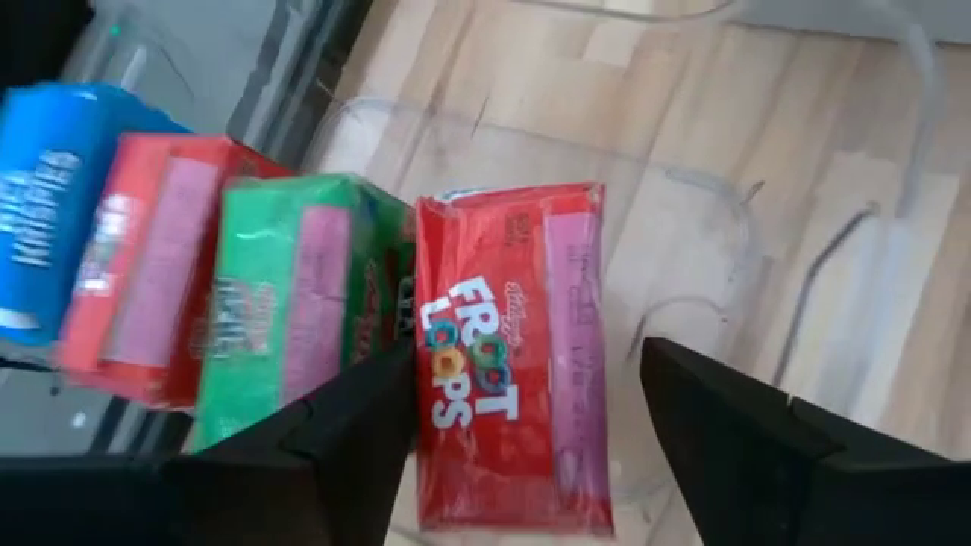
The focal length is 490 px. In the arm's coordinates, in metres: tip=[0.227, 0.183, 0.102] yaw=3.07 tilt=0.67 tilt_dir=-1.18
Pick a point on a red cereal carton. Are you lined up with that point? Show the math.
Red cereal carton: at (507, 279)
Where the gripper would land if it went straight down: (534, 362)
Error right in the picture ≈ -0.001 m
Error up in the picture ≈ 0.015 m
Picture right, in the arm's axes = (cos(yaw), sin(yaw)) = (cos(3.07), sin(3.07)) = (-0.997, 0.072)
Picture up, in the arm's axes = (-sin(yaw), cos(yaw)) = (-0.072, -0.997)
Move = error right × picture right + error up × picture up = -0.001 × (-0.997, 0.072) + 0.015 × (-0.072, -0.997) = (0.000, -0.015) m
Target = tip + move = (0.227, 0.183) + (0.000, -0.015) = (0.227, 0.168) m
Length of the move = √(0.000² + (-0.015)²) = 0.015 m
Lined up (within 0.02 m)? 0.015 < 0.02, so yes
